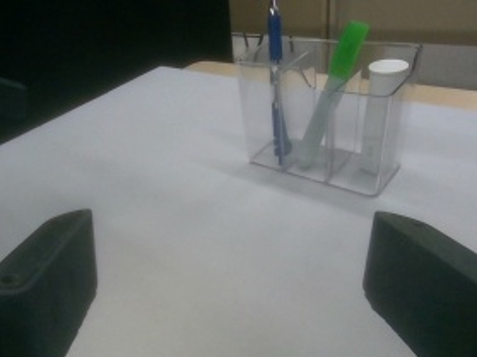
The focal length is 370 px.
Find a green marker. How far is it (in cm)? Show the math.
Pixel: (354, 35)
Edges: (302, 168), (358, 23)
Size in the image = sqrt((358 - 302)**2 + (168 - 23)**2) = 155 px
Actual size ~ 11.7 cm
Depth = focal length * actual size / size in the image = 370 * 11.7 / 155 = 27.9 cm
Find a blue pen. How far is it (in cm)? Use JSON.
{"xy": [282, 146], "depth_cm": 32.8}
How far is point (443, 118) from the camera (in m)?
0.37
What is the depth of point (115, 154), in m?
0.43
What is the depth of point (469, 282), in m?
0.07
